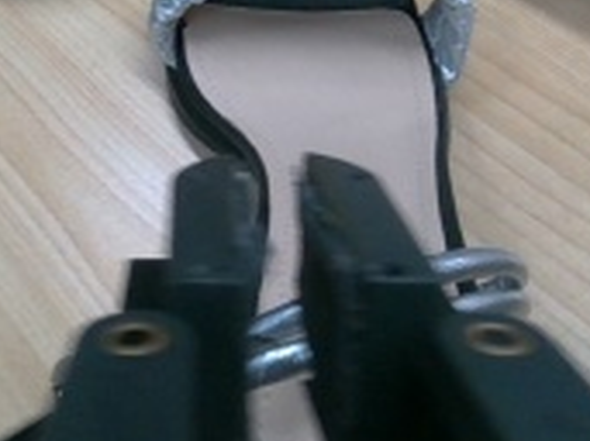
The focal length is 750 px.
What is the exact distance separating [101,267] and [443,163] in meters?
0.10

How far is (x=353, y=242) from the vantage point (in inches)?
3.34

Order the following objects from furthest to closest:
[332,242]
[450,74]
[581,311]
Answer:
1. [450,74]
2. [581,311]
3. [332,242]

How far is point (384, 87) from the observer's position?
0.761 ft

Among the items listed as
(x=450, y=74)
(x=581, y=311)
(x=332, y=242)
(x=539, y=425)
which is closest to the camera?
(x=539, y=425)

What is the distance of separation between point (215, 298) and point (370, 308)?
0.63 inches

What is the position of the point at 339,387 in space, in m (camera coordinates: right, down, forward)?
(0.004, 0.018, 0.082)

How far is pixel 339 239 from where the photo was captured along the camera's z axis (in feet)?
0.28

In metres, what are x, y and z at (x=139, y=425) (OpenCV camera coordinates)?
(-0.013, 0.016, 0.060)

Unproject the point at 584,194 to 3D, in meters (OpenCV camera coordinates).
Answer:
(0.084, -0.008, 0.231)

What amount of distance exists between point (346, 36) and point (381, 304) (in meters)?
0.18

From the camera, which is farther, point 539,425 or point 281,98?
point 281,98

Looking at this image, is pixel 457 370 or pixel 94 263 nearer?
pixel 457 370

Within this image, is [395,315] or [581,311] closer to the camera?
[395,315]

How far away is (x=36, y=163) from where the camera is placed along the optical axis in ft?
0.78

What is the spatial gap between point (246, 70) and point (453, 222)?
0.265ft

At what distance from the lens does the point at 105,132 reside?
243 mm

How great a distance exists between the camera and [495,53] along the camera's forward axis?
10.19 inches

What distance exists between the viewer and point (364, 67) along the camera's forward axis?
0.24 meters

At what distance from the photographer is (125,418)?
0.06 meters

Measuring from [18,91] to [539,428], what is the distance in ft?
0.76

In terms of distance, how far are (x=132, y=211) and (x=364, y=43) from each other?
0.09 meters

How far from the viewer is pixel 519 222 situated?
0.23 meters
